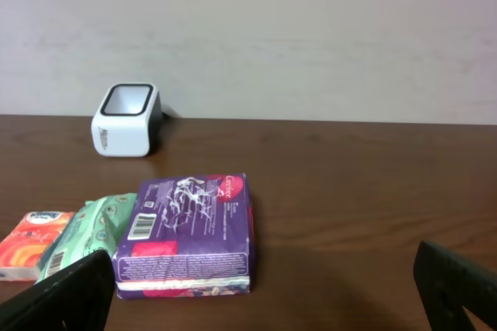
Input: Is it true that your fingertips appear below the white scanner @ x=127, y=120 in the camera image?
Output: Yep
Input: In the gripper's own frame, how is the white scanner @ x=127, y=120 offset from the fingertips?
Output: Left by 199 mm, down by 55 mm and forward by 361 mm
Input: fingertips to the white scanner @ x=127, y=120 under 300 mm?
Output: Nope
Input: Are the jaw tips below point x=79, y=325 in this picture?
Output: Nope
